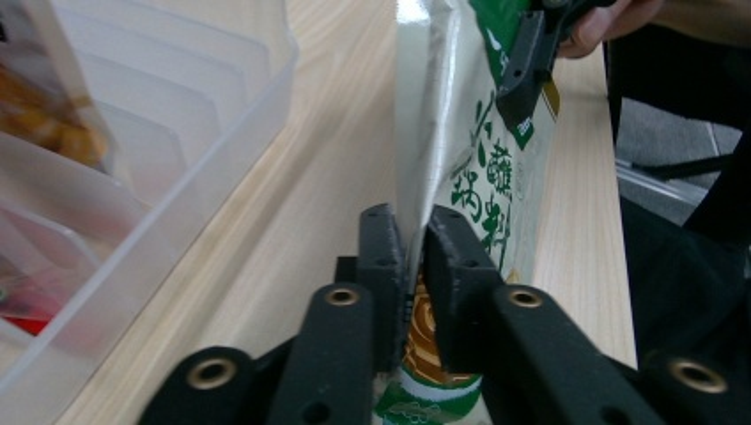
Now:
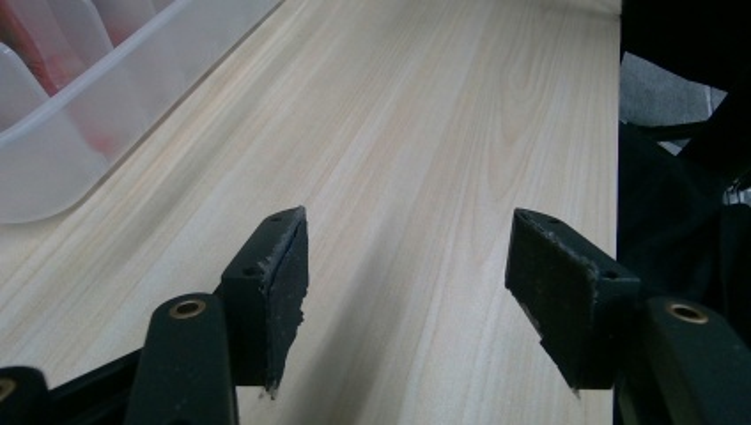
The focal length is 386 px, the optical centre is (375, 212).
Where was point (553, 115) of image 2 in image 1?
[552, 224]
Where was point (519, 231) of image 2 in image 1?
on the gripper
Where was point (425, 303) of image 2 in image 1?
out of view
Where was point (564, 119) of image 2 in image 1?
[563, 227]
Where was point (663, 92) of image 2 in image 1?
[663, 130]
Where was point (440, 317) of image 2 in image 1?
out of view
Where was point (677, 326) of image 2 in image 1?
on the gripper
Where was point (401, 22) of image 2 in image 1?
[390, 141]
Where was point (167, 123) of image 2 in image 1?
[161, 292]
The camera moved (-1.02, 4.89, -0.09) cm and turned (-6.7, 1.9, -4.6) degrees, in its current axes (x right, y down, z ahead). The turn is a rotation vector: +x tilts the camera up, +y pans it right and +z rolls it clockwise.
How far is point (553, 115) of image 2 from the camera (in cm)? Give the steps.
Match in image 1: (552, 224)
Lens distortion: small
With the camera's turn undone = (552, 224) rotated by (6.7, -1.9, 4.6) degrees = (537, 192)
Shift in y = 192 − 115 = 77 px
Pixels from centre = 192 − 212 = -20 px
Depth = (focal length × move down − pixels from centre × move ahead) / shift = (386 × 4.89 − (-20) × (-0.09)) / 77 = (1887.54 − 1.8) / 77 = 1885.74 / 77 = 24.5 cm
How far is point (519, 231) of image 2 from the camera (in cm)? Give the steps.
Match in image 1: it moves with the camera, so can't triangulate
Depth ≈ 9.3 cm
